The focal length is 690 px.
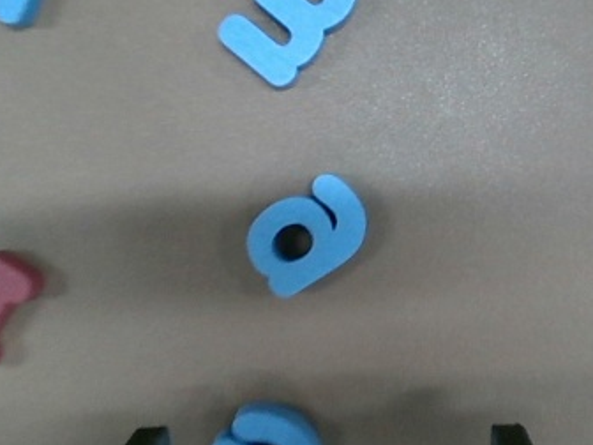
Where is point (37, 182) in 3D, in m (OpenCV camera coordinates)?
(-0.071, -0.011, 0.198)

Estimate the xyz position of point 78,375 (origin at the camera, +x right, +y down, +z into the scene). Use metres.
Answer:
(-0.061, 0.043, 0.202)

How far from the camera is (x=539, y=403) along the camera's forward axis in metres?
0.190

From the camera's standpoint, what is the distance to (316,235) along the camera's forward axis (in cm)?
18.7

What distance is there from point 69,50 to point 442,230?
11.4 cm

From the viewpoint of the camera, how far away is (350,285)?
0.632 ft

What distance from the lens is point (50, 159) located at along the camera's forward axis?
19.7 centimetres

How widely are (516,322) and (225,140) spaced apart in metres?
0.096

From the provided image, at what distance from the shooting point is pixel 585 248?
0.185 meters

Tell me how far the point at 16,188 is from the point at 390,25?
0.371 feet

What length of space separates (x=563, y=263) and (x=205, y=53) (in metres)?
0.116

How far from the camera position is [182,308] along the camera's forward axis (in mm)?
198

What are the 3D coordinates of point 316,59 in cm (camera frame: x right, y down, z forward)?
(0.6, -4.5, 18.8)

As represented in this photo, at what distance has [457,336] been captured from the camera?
191 millimetres

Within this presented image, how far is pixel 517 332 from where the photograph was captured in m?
0.189

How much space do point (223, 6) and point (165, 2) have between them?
0.052 feet

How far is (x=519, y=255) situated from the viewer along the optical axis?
0.613ft

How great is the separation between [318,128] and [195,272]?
53 millimetres
